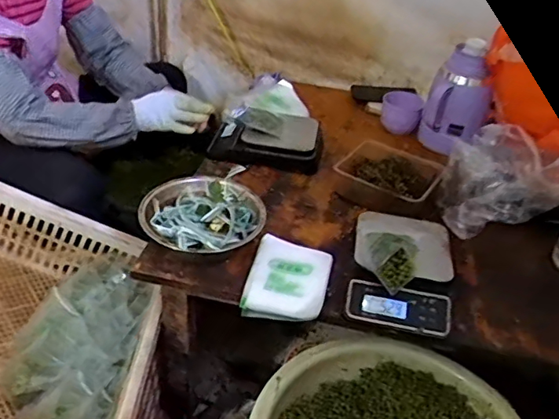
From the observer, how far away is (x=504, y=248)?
0.942 meters

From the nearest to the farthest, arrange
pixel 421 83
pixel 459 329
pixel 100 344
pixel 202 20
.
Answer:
pixel 459 329
pixel 100 344
pixel 202 20
pixel 421 83

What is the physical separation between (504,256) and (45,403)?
0.768 m

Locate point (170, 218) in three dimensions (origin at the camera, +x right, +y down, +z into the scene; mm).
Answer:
(-163, 14, 813)

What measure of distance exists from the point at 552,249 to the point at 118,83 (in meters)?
0.951

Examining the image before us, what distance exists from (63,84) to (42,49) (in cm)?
17.9

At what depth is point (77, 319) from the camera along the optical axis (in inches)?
33.62

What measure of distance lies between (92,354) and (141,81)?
2.083ft

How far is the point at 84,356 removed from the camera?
32.51 inches

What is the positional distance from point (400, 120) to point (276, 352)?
0.602 m

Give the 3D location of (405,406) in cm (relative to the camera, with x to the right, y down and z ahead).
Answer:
(18.9, 29.6, 81.2)

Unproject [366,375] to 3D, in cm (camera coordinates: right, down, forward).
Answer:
(13.5, 25.9, 84.4)

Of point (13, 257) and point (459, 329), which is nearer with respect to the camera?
point (459, 329)

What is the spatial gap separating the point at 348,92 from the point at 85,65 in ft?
2.136

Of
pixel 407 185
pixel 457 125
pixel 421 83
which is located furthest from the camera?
pixel 421 83

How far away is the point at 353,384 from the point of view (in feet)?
2.735

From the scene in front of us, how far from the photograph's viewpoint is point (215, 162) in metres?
1.076

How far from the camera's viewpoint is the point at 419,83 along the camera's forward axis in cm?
165.4

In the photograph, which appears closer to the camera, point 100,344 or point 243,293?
point 243,293

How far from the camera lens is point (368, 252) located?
775 millimetres

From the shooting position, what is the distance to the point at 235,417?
3.366 ft

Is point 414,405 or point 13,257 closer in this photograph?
point 414,405

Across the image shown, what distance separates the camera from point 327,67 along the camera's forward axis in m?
1.411
